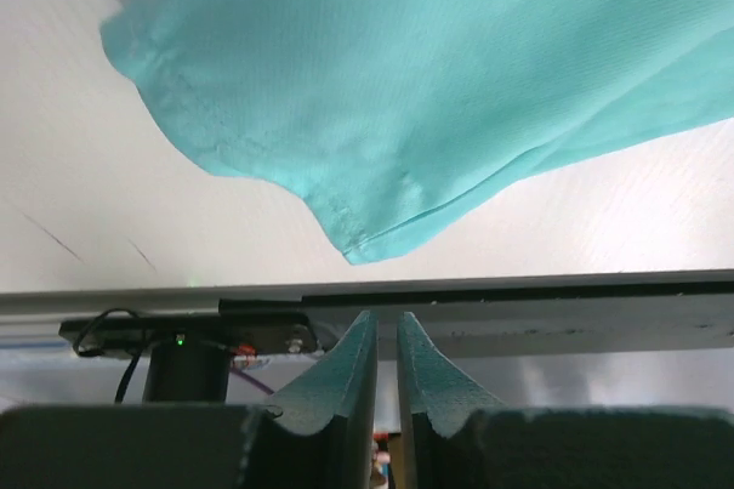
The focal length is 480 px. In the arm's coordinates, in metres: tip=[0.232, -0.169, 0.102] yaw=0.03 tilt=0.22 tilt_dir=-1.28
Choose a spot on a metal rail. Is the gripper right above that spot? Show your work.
Metal rail: at (546, 314)
Going straight down, the gripper lands at: (377, 150)
Error right in the image ~ 0.130 m
Error up in the image ~ -0.223 m
Image right, in the arm's axes = (cos(yaw), sin(yaw)) = (cos(0.03), sin(0.03)) = (1.000, 0.030)
Image up, in the arm's axes = (-sin(yaw), cos(yaw)) = (-0.030, 1.000)
Move = error right * image right + error up * image up = 0.130 * (1.000, 0.030) + (-0.223) * (-0.030, 1.000) = (0.137, -0.219) m
Target = tip + move = (0.232, -0.169) + (0.137, -0.219) = (0.369, -0.388) m
Length of the move = sqrt(0.137**2 + (-0.219)**2) = 0.258 m
Lined up (within 0.02 m)? 0.258 >= 0.02, so no
